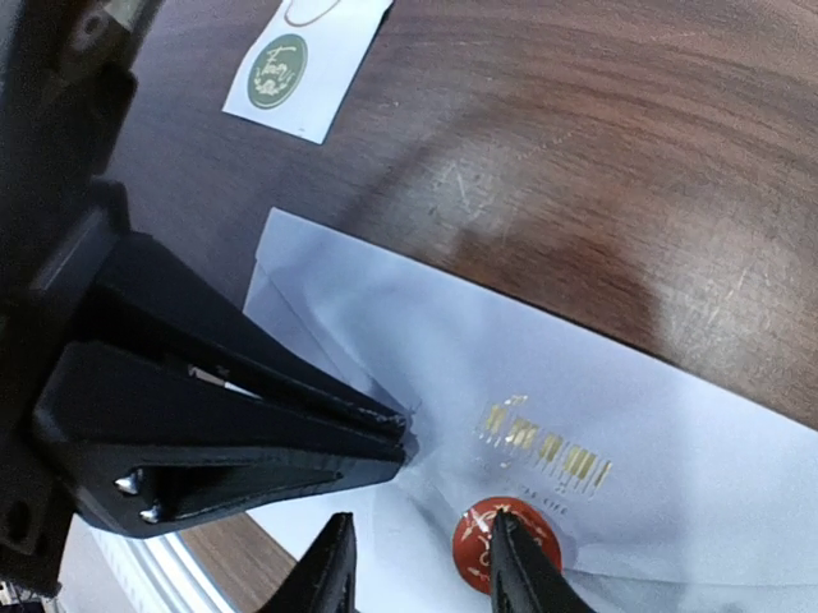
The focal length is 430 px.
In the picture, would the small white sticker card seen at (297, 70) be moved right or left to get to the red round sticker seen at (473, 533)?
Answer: Right
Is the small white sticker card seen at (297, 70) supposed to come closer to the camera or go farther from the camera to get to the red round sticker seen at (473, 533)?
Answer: Closer
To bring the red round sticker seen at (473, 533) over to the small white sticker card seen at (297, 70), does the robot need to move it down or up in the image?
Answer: Up
